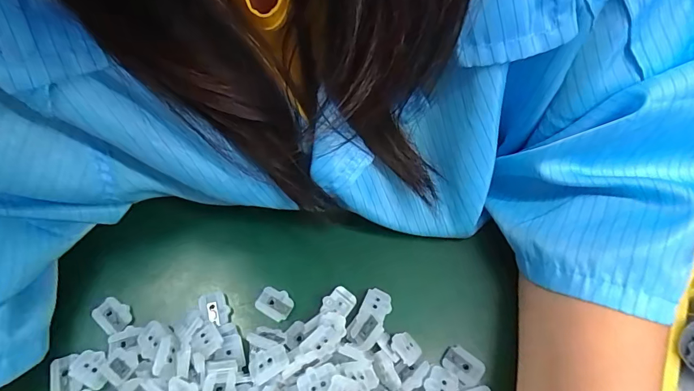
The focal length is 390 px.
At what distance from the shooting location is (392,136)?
0.214 metres

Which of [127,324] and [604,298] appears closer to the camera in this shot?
[604,298]

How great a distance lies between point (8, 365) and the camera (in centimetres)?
20.4

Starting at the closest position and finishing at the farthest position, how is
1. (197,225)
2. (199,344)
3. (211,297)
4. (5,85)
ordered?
(5,85)
(199,344)
(211,297)
(197,225)

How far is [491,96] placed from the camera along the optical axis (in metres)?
0.181

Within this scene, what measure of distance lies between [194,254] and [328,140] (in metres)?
0.131

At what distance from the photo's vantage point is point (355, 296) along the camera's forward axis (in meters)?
0.247

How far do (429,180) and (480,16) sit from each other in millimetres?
89

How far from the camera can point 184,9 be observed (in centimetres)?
17.7

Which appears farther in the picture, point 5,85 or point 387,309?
point 387,309

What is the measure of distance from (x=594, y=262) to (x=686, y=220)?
0.138ft

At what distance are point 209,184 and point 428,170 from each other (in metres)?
0.118

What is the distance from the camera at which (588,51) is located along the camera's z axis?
0.571ft

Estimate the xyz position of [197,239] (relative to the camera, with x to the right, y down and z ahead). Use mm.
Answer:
(-102, 30, 269)

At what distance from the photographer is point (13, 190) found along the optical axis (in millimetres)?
191

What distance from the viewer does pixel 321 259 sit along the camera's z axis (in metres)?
0.260

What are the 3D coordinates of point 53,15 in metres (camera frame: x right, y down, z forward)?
(-0.104, -0.064, 0.139)

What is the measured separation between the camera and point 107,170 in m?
0.211

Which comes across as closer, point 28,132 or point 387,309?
point 28,132

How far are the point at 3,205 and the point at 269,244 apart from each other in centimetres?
14.5

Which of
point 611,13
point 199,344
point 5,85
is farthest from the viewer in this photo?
point 199,344

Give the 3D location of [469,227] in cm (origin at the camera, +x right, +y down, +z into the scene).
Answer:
(7.5, 2.0, 24.1)

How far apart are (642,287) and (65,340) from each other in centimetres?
31.2
